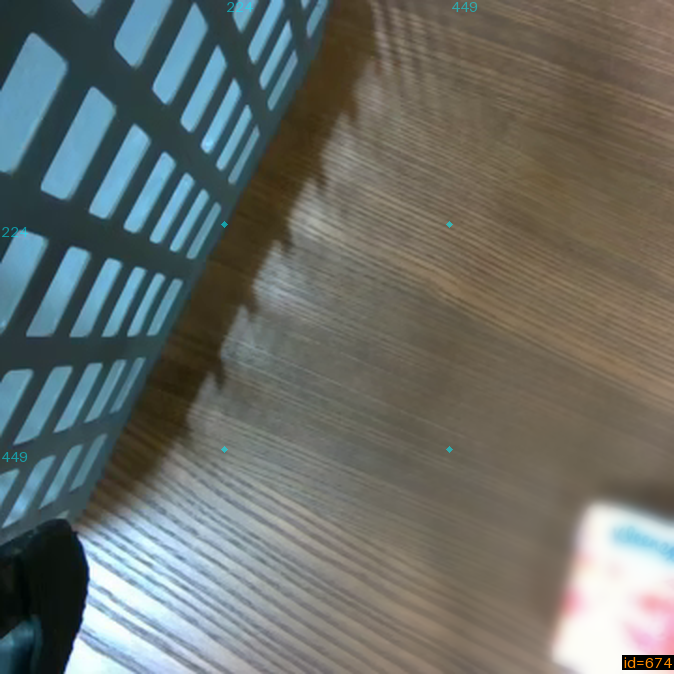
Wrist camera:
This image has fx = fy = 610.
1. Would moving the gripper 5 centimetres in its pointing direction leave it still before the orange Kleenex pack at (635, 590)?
yes
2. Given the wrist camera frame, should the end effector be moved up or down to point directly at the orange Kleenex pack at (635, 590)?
The gripper should go down.
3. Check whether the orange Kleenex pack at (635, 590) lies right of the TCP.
yes
